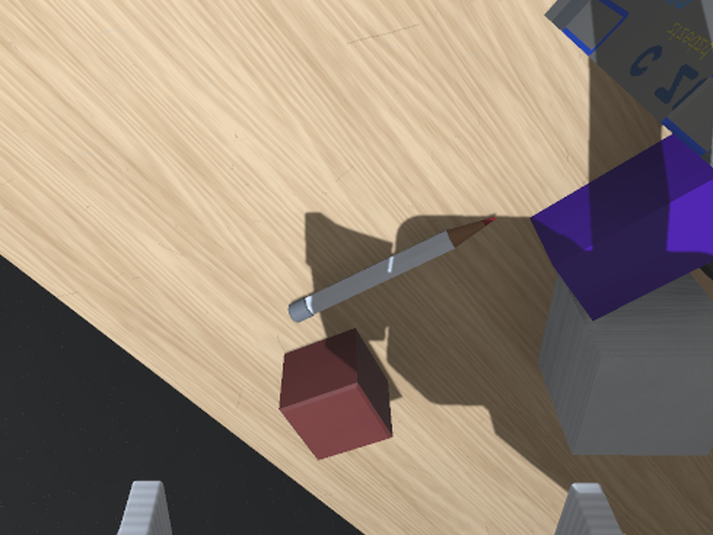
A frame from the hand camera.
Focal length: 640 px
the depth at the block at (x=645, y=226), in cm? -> 21.9 cm
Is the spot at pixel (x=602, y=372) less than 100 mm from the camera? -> nope
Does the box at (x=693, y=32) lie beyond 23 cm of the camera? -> nope
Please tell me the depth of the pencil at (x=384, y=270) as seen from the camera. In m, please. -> 0.258 m
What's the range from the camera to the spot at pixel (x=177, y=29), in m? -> 0.209 m
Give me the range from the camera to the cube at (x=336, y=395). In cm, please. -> 25.8 cm
